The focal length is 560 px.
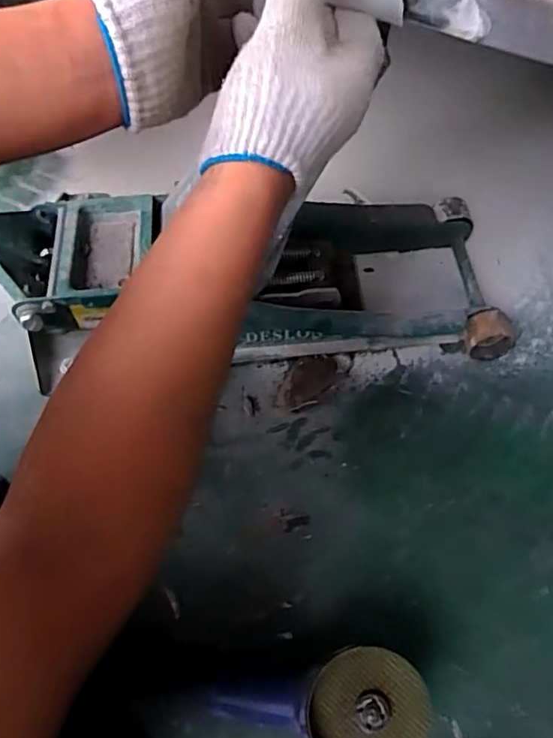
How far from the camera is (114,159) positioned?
3.290 feet

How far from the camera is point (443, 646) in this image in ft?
1.91

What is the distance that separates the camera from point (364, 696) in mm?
479

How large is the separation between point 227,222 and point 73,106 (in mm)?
111

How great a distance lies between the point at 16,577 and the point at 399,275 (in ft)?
2.29

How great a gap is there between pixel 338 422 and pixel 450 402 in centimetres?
15.1

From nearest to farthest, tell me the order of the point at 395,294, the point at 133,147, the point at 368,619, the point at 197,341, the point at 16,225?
the point at 197,341, the point at 368,619, the point at 16,225, the point at 395,294, the point at 133,147

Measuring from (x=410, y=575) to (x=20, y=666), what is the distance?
0.48 metres

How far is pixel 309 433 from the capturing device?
2.350 feet

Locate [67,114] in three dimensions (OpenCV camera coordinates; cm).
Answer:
(-11.7, -14.3, 32.9)

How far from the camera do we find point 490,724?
53.8 centimetres

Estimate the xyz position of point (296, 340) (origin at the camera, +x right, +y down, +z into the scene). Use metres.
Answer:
(0.029, -0.037, 0.763)

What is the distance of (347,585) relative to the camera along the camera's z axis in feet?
2.03

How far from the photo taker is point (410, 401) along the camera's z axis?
0.74 metres

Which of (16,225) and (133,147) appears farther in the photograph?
(133,147)

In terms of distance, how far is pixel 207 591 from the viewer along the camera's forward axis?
623 millimetres

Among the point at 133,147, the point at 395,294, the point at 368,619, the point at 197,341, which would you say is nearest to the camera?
the point at 197,341

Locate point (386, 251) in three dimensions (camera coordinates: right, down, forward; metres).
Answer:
(0.172, -0.179, 0.870)

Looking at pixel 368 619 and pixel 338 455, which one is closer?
pixel 368 619

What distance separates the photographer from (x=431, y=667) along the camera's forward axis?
0.57 metres

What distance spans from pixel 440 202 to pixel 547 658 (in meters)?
0.62

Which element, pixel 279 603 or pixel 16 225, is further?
pixel 16 225

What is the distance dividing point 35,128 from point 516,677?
640mm
